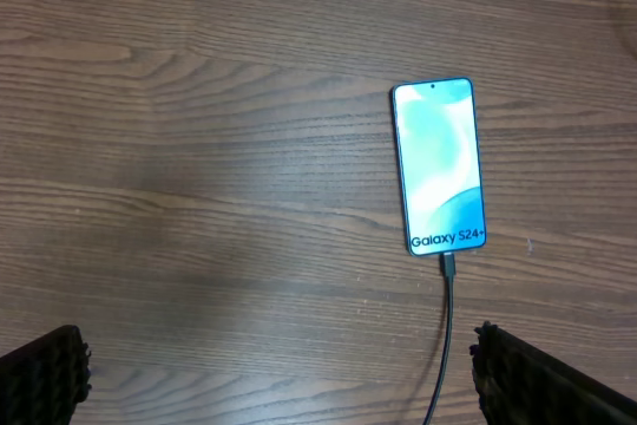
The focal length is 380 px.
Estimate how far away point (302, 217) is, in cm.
35.1
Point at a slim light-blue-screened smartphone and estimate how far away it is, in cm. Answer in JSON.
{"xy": [433, 104], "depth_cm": 34.4}
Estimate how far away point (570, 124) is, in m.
0.365
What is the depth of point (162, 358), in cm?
35.0
